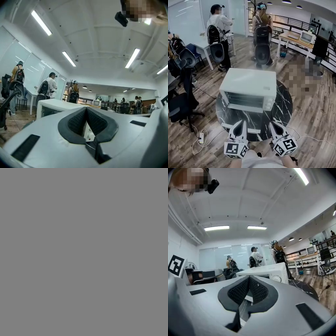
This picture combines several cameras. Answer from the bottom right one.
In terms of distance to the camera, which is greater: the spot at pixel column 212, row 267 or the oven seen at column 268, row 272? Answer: The spot at pixel column 212, row 267, by depth.
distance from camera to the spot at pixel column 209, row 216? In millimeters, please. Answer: Maybe 1817 millimeters.
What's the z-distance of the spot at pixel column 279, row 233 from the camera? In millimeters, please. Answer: About 3391 millimeters.
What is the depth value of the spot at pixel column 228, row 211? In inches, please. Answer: Maybe 81.2 inches.
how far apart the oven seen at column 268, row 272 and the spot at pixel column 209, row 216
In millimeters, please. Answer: roughly 3545 millimeters
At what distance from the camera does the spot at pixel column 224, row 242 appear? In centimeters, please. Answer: It's about 317.2 centimeters away.
